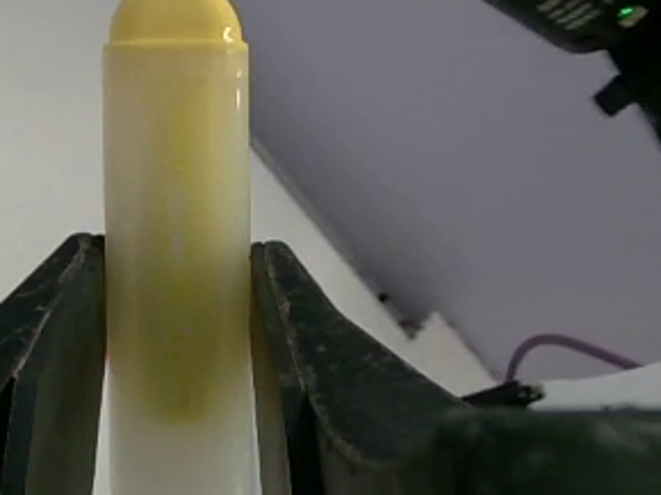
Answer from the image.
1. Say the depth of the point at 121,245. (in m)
0.137
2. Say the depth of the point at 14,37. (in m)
0.608
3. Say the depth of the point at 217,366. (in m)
0.142
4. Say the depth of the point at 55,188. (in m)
0.555
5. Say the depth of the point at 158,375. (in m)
0.140
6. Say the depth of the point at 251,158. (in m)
0.777
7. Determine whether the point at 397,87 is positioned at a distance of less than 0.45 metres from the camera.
No.
